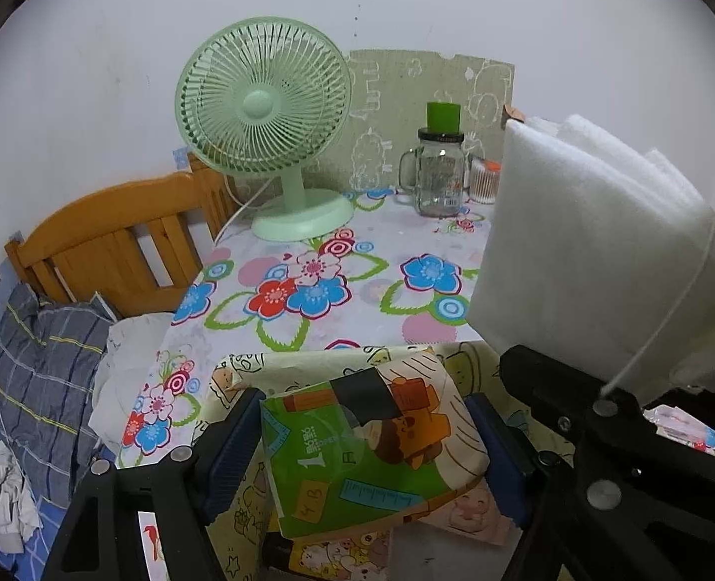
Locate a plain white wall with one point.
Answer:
(108, 61)

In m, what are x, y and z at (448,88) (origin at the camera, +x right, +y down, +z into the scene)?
(0.167, -0.382, 0.470)

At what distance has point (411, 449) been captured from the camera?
0.09 metres

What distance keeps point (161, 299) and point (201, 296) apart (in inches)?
18.25

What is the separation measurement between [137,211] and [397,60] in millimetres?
616

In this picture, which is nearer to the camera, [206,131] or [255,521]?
[255,521]

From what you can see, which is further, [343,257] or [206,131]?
[343,257]

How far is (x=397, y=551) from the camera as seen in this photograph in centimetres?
13.8

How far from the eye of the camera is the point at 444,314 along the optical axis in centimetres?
31.2

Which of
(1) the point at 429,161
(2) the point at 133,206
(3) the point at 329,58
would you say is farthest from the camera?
(2) the point at 133,206

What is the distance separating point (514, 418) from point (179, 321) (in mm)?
363

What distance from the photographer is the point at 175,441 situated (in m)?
0.21

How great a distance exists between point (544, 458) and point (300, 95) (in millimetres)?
372

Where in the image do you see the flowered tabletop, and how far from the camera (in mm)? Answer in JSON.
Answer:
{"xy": [348, 272], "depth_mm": 381}

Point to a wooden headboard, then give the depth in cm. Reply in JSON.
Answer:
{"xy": [108, 241], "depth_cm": 58.3}

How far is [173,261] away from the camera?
643mm

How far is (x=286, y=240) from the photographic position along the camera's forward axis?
0.46 meters

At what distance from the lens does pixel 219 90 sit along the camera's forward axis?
0.888 feet

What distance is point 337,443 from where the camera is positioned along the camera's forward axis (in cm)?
9.1

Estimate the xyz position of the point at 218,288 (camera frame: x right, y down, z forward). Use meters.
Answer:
(-0.183, -0.005, 0.377)
